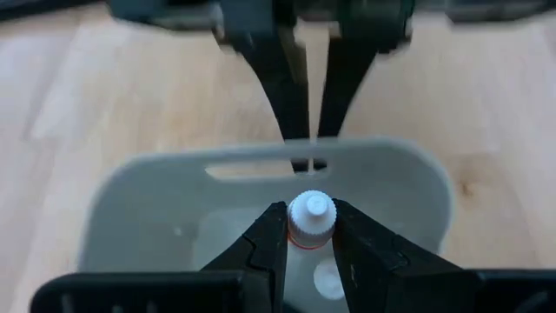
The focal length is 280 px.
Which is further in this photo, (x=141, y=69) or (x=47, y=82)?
(x=47, y=82)

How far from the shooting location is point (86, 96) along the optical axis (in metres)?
0.25

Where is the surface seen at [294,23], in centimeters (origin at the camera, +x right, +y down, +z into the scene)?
(0.6, -5.8, 11.9)

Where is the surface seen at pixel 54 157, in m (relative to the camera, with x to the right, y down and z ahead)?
(-0.186, -0.001, 0.229)

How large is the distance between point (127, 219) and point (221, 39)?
8.7 centimetres

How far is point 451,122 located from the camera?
17.2cm

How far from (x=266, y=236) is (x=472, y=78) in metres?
0.18

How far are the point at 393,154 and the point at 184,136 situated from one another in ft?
0.52

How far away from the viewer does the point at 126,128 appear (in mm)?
224

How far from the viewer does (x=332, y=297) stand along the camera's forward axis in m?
0.15

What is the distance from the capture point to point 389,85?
0.19m

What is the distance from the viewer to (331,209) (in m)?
0.09

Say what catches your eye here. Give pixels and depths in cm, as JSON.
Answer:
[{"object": "small food coloring bottle", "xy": [310, 221], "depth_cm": 8.3}]

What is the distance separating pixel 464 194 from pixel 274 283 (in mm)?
140

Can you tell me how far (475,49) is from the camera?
18.4cm

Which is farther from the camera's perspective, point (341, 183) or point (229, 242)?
point (229, 242)

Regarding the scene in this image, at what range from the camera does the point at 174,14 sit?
0.12 metres
